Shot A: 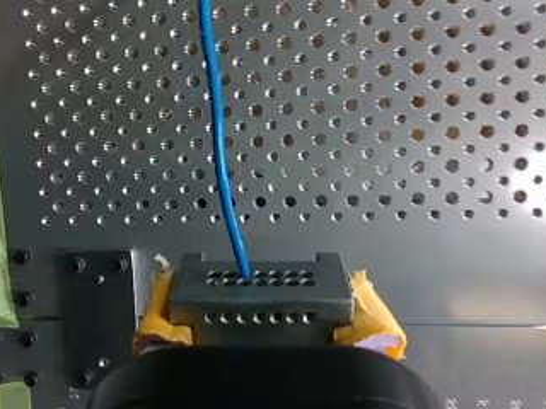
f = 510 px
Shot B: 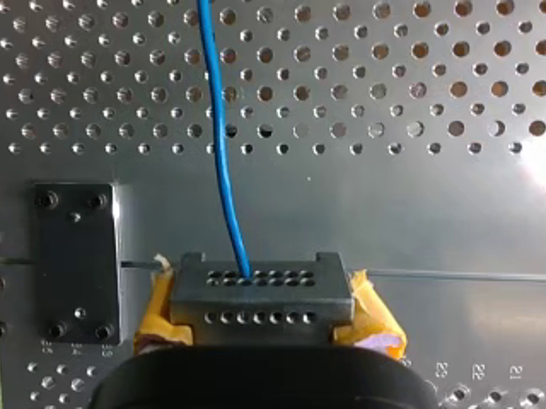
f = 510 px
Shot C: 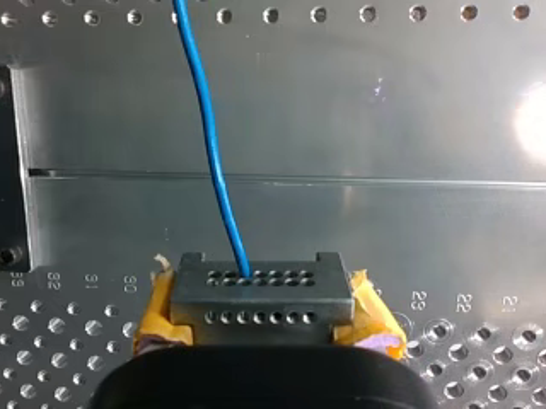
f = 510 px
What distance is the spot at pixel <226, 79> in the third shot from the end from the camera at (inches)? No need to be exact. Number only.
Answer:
13
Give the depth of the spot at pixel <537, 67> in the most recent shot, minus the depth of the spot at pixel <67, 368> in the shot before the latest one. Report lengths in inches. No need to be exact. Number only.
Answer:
-4
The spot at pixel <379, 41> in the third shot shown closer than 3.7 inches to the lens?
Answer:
No.
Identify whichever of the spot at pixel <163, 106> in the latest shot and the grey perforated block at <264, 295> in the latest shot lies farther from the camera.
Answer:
spot at pixel <163, 106> in the latest shot
